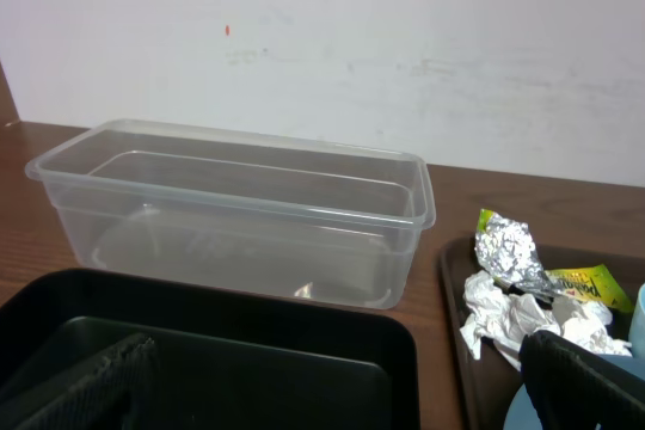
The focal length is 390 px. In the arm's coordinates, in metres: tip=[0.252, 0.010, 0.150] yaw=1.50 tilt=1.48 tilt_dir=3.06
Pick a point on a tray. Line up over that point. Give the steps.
Tray: pixel (487, 376)
Where the gripper would land: below the image
Error right in the image ≈ 0.129 m
Error up in the image ≈ 0.118 m
Image right, in the arm's axes = (cos(yaw), sin(yaw)) = (cos(1.50), sin(1.50)) = (0.071, 0.997)
Image up, in the arm's axes = (-sin(yaw), cos(yaw)) = (-0.997, 0.071)
Move = error right · image right + error up · image up = 0.129 · (0.071, 0.997) + 0.118 · (-0.997, 0.071) = (-0.108, 0.137) m
New position = tip + move = (0.252, 0.010) + (-0.108, 0.137) = (0.144, 0.147) m
Distance to move = √((-0.108)² + 0.137²) = 0.174 m
Lined up to begin with (within 0.02 m)? 0.174 ≥ 0.02, so no
